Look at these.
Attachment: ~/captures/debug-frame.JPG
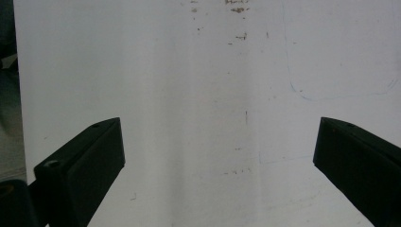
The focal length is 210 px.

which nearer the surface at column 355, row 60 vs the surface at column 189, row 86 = the surface at column 189, row 86
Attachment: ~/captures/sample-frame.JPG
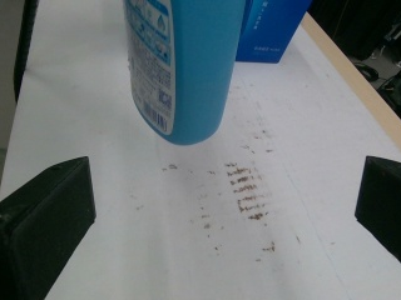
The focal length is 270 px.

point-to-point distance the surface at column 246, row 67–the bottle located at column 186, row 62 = 32.7 cm
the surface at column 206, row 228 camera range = 26.5 cm
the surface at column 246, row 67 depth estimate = 44.2 cm
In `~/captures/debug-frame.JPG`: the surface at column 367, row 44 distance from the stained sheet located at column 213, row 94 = 23.4 cm
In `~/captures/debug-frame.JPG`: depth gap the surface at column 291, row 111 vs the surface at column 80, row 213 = 19.6 cm
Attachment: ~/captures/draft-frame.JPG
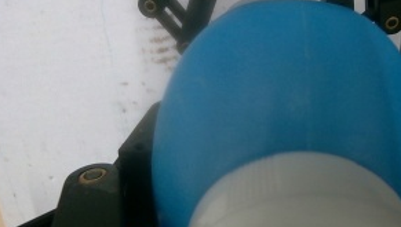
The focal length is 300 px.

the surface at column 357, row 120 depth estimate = 7.1 cm
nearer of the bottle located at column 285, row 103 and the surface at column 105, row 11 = the bottle located at column 285, row 103
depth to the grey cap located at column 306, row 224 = 4.9 cm
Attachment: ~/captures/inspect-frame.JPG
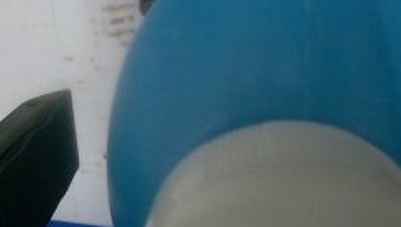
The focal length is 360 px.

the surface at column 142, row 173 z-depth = 7.3 cm
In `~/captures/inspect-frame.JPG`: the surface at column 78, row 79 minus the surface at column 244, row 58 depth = 26.4 cm
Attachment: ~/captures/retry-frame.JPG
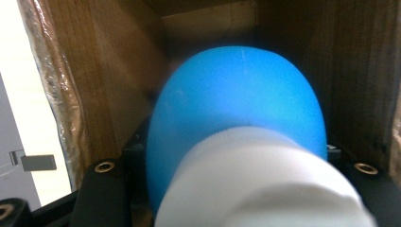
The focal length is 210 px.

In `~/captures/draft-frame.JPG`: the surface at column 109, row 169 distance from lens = 8.7 cm
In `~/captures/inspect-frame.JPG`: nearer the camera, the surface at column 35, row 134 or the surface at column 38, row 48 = the surface at column 35, row 134
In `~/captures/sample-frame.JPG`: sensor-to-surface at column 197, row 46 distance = 13.2 cm
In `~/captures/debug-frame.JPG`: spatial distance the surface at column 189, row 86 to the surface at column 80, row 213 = 18.5 cm
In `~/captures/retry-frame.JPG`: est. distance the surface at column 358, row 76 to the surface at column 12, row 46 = 32.7 cm
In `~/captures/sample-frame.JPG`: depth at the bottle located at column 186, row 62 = 13.8 cm
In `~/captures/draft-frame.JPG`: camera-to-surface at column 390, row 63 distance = 7.3 cm
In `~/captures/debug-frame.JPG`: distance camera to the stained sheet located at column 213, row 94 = 24.1 cm
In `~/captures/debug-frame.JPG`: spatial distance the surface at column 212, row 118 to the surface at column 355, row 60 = 21.7 cm
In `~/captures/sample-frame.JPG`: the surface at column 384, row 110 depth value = 47.1 cm
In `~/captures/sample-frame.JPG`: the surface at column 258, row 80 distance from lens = 42.8 cm
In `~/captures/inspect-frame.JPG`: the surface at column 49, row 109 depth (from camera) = 8.6 cm
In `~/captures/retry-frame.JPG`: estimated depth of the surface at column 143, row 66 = 13.1 cm
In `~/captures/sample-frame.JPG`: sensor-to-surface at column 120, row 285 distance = 22.1 cm
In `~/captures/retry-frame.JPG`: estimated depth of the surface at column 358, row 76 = 6.8 cm
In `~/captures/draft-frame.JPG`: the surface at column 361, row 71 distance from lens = 7.2 cm
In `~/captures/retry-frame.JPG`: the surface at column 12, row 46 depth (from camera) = 23.8 cm
